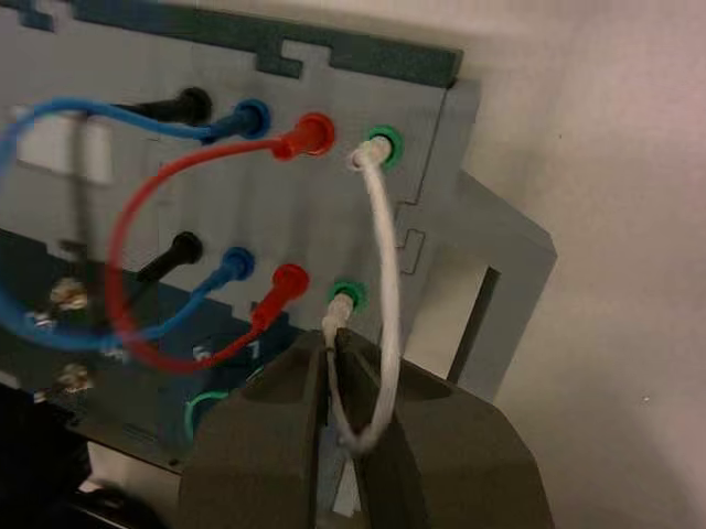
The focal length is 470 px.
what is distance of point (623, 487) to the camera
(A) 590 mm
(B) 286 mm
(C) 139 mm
(B)
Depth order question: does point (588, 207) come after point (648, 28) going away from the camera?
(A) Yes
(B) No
(A)
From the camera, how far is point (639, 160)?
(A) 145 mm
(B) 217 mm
(B)
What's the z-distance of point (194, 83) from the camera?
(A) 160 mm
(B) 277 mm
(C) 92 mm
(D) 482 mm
(A)
